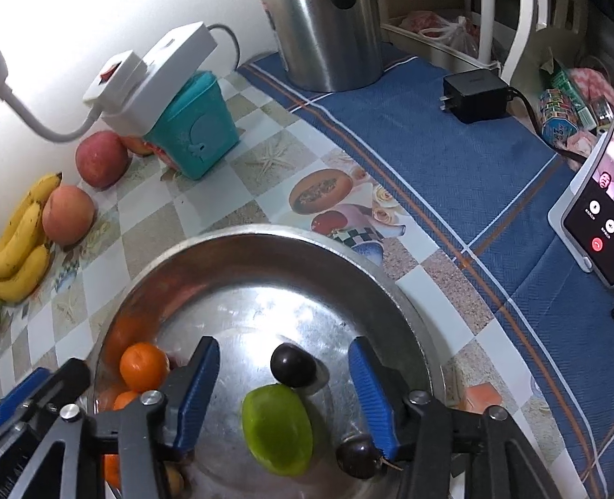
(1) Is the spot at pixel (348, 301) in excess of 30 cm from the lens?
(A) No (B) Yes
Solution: A
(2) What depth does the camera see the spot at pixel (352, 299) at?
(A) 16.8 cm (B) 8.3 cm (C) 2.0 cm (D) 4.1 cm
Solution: A
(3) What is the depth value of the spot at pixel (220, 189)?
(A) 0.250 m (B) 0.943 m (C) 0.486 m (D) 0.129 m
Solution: A
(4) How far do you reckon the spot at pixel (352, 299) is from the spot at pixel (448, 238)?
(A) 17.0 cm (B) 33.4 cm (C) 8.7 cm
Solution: C
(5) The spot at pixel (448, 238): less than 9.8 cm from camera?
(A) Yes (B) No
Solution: B
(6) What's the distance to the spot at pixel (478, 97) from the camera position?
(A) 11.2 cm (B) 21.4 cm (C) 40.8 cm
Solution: B
